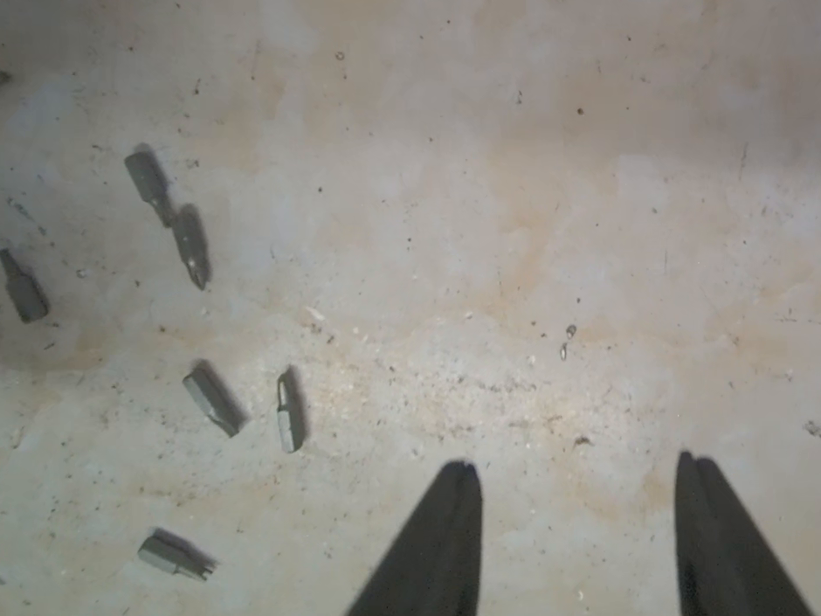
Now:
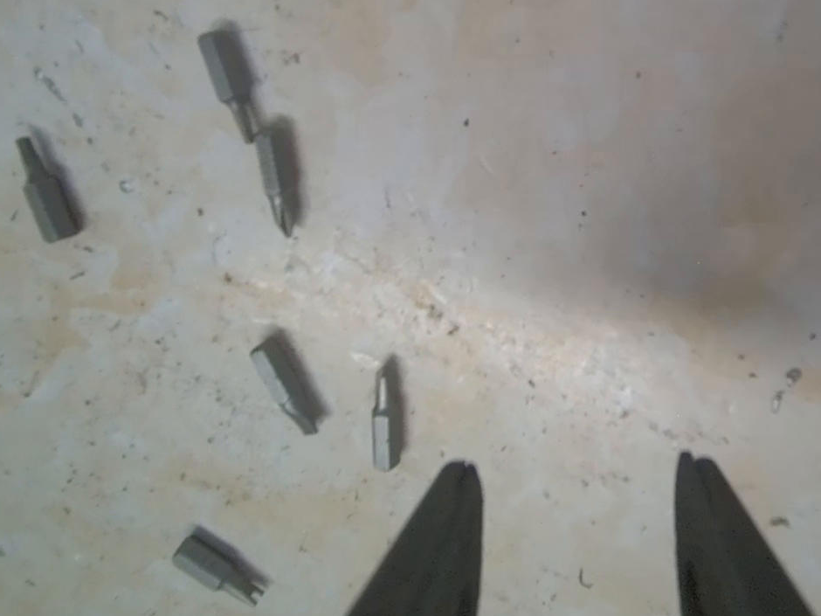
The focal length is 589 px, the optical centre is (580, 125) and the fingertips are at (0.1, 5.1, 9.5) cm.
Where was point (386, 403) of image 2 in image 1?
[286, 401]
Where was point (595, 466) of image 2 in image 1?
[446, 423]
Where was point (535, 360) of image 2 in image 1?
[392, 351]
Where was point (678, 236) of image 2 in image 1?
[475, 245]
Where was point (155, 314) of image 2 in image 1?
[110, 366]
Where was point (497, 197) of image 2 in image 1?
[348, 238]
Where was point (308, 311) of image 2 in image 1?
[224, 343]
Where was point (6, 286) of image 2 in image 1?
out of view
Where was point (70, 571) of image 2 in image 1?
[58, 586]
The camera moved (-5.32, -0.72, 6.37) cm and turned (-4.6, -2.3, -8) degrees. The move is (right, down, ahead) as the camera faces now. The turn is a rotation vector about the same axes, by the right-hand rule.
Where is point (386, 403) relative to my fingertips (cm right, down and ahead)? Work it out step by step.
Same point in image 1: (286, 401)
Lens distortion: small
Without the rotation = (286, 401) rotated by (4.6, 2.3, 8) degrees = (293, 302)
Parallax in y = 302 − 403 = -101 px
Pixels from centre = 302 − 125 = 177 px
Depth = (focal length × move down − pixels from centre × move ahead) ÷ parallax = (589 × (-0.72) − 177 × 6.37) ÷ (-101) = (-424.08 − 1127.49) ÷ (-101) = -1551.57 ÷ (-101) = 15.4 cm
Right of the camera ≈ -5.1 cm
Down from the camera ≈ 6.7 cm
Offset = (right, down, depth) − fingertips = (-5.1, 6.7, 15.4) − (0.1, 5.1, 9.5) = (-5.2, 1.6, 5.9) cm
Between the fingers? no
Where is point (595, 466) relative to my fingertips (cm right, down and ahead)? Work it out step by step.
Same point in image 1: (446, 423)
Lens distortion: small
Without the rotation = (446, 423) rotated by (4.6, 2.3, 8) degrees = (440, 345)
Parallax in x = 440 − 595 = -155 px
Pixels from centre = 440 − 580 = -140 px
Depth = (focal length × move right − pixels from centre × move ahead) ÷ parallax = (589 × (-5.32) − (-140) × 6.37) ÷ (-155) = (-3133.48 − (-891.8)) ÷ (-155) = -2241.68 ÷ (-155) = 14.5 cm
Right of the camera ≈ 0.4 cm
Down from the camera ≈ 7.8 cm
Offset = (right, down, depth) − fingertips = (0.4, 7.8, 14.5) − (0.1, 5.1, 9.5) = (0.3, 2.7, 5.0) cm
Between the fingers? no
